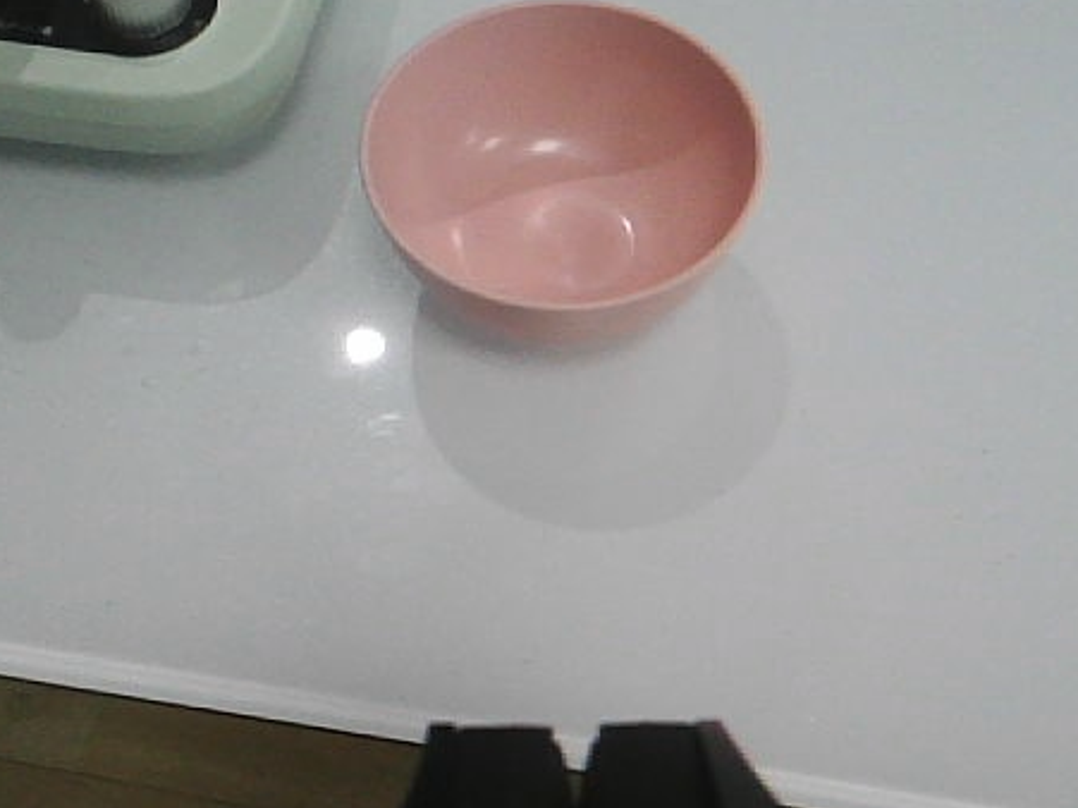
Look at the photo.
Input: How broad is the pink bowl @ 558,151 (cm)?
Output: 13.3 cm
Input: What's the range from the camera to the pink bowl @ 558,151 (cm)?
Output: 44.7 cm
